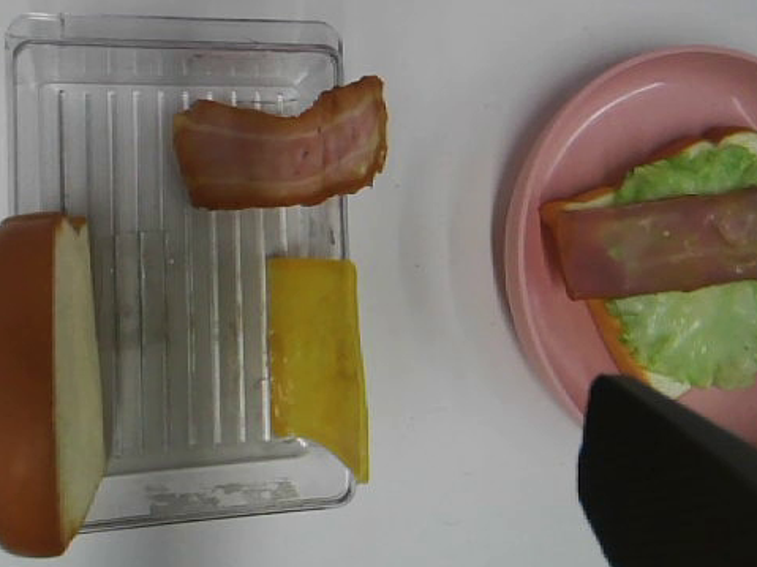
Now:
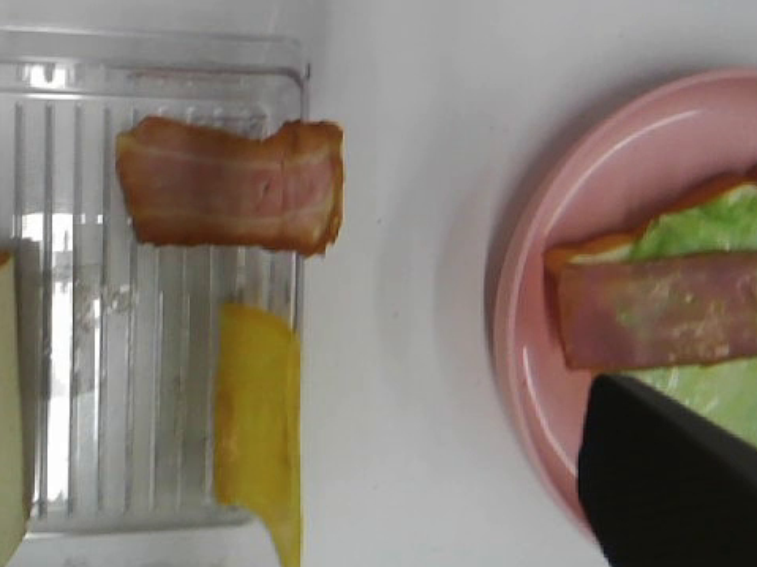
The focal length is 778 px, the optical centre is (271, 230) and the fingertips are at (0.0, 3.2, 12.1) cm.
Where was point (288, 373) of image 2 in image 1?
[344, 290]
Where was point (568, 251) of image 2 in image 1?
[561, 202]
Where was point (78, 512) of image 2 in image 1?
[150, 450]
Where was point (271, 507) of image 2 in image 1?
[328, 426]
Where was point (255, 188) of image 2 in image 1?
[294, 156]
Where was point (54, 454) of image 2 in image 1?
[127, 398]
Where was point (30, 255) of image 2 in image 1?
[101, 222]
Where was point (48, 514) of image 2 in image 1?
[124, 451]
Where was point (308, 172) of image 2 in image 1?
[350, 125]
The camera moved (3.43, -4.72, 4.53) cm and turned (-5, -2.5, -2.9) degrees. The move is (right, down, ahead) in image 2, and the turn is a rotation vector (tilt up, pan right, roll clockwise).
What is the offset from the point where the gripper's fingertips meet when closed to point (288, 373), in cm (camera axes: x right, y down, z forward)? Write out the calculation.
Same point in image 1: (344, 290)
Lens distortion: small
Without the rotation = (344, 290) rotated by (5, 2.5, 2.9) degrees = (377, 227)
Shift in y = 227 − 373 = -146 px
Pixels from centre = 227 − 230 = -3 px
Depth = (focal length × move down − pixels from centre × move ahead) ÷ shift = (778 × (-4.72) − (-3) × 4.53) ÷ (-146) = (-3672.16 − (-13.59)) ÷ (-146) = -3658.57 ÷ (-146) = 25.1 cm
Right of the camera = (x − centre x) × depth ÷ focal length = (288 − 271) × 25.1 ÷ 778 = 0.5 cm
Down from the camera = (y − centre y) × depth ÷ focal length = (373 − 230) × 25.1 ÷ 778 = 4.6 cm
From the fingertips = (right, down, depth) − fingertips = (0.5, 4.6, 25.1) − (0.0, 3.2, 12.1) = (0.5, 1.4, 13.0) cm
Between the fingers? no
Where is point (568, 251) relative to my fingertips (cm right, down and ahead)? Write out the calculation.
Same point in image 1: (561, 202)
Lens distortion: small
Without the rotation = (561, 202) rotated by (5, 2.5, 2.9) degrees = (605, 149)
Shift in y = 149 − 251 = -102 px
Pixels from centre = 149 − 230 = -81 px
Depth = (focal length × move down − pixels from centre × move ahead) ÷ shift = (778 × (-4.72) − (-81) × 4.53) ÷ (-102) = (-3672.16 − (-366.93)) ÷ (-102) = -3305.23 ÷ (-102) = 32.4 cm
Right of the camera = (x − centre x) × depth ÷ focal length = (568 − 271) × 32.4 ÷ 778 = 12.4 cm
Down from the camera = (y − centre y) × depth ÷ focal length = (251 − 230) × 32.4 ÷ 778 = 0.9 cm
From the fingertips = (right, down, depth) − fingertips = (12.4, 0.9, 32.4) − (0.0, 3.2, 12.1) = (12.4, -2.3, 20.3) cm
Between the fingers? no
